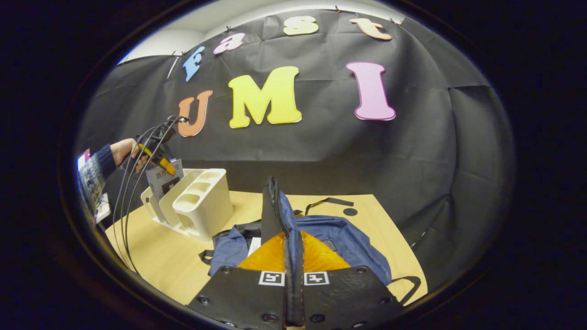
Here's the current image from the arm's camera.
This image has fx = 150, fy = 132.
Along the camera's viewing axis, how much farther is the black strap @ x=342, y=202 than the schoolbag @ x=339, y=238? [meters] A rough figure will do.
Answer:
About 0.23 metres further away.
What's the z-distance of the bookshelf @ x=201, y=202 from the camera? [meters] A rough figure will do.
Answer:
0.35 metres, roughly.
Is the spot at x=297, y=250 more in the foreground than the spot at x=191, y=264?
Answer:
Yes.
What margin of depth does the spot at x=192, y=146 have over the spot at x=403, y=204? [meters] A rough figure will do.
Answer:
0.19 metres, approximately.
Depth of the spot at x=264, y=98 from the viewer? [meters] A rough figure will do.
Answer:
Looks like 0.57 metres.
Looking at this photo, what's the depth of the spot at x=216, y=166? [meters] A rough figure will do.
Answer:
Roughly 0.73 metres.
